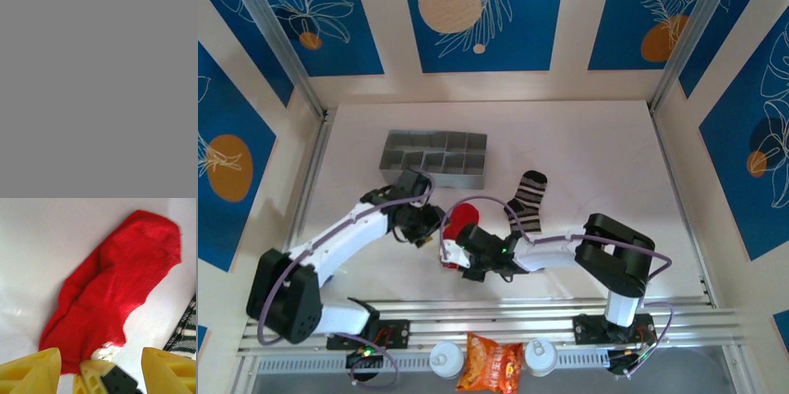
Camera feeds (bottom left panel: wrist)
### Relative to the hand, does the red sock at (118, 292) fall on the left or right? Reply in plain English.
right

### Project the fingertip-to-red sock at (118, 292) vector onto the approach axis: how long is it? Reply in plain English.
Approx. 8.4 cm.

